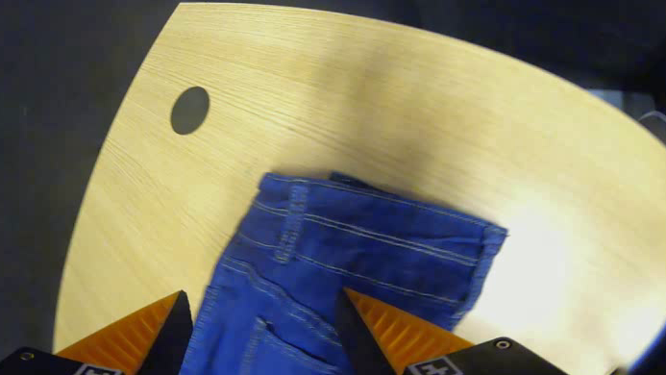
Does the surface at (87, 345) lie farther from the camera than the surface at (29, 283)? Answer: no
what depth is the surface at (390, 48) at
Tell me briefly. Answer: Roughly 22.5 centimetres from the viewpoint.
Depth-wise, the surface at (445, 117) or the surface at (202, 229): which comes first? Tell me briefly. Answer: Should be the surface at (445, 117).
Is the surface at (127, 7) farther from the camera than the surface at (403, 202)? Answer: yes
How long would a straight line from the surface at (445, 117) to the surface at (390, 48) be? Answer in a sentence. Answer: I get 7.9 centimetres.
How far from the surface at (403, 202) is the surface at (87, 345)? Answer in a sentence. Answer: The distance is about 18.5 centimetres.
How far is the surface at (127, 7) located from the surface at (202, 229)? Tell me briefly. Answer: roughly 31.5 centimetres
